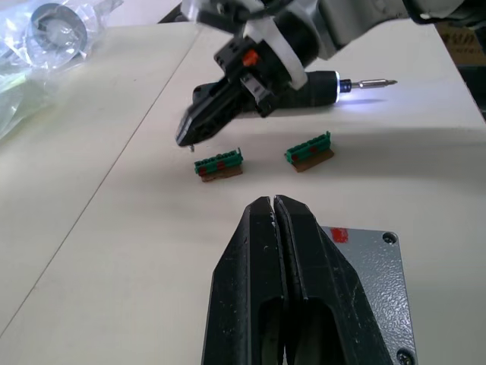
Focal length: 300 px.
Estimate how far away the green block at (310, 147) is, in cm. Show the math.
Real size ≈ 4.6 cm
Edges: (287, 158), (330, 139)
Apparent size = √((330 − 287)² + (158 − 139)²) = 47 px
Distance = focal length × real size ÷ apparent size = 300 × 4.6 ÷ 47 = 29.4 cm
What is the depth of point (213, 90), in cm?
26.1
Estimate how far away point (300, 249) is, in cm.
6.7
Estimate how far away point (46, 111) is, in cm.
44.1
